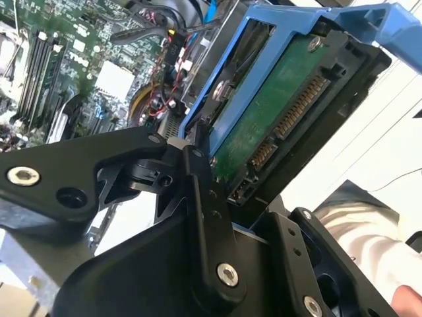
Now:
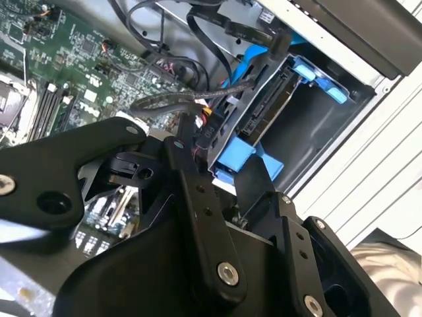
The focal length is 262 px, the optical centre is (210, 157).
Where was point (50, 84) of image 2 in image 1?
[40, 33]
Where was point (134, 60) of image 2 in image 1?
[118, 10]
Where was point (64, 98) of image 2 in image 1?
[55, 46]
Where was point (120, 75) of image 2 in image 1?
[106, 25]
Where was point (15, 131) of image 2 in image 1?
[11, 80]
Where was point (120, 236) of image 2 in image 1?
hidden
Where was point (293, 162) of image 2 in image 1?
hidden
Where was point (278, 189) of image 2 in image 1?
hidden
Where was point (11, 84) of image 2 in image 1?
[4, 33]
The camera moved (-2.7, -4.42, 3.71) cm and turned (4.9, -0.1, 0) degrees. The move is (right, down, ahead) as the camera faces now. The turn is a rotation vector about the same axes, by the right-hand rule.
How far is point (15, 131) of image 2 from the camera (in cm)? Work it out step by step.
In image 1: (11, 80)
Lens distortion: small
Corrected for the turn = (11, 80) rotated by (-4.9, 0.1, 0) degrees = (16, 104)
Disparity in y = 104 - 131 = -27 px
Pixels from centre = 104 - 157 = -53 px
Depth = (focal length * move down - pixels from centre * move ahead) / disparity = (262 * (-4.42) - (-53) * 3.71) / (-27) = (-1158.04 - (-196.63)) / (-27) = -961.41 / (-27) = 35.6 cm
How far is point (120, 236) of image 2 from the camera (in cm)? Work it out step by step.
In image 1: hidden, so can't triangulate
Depth ~ 42.1 cm
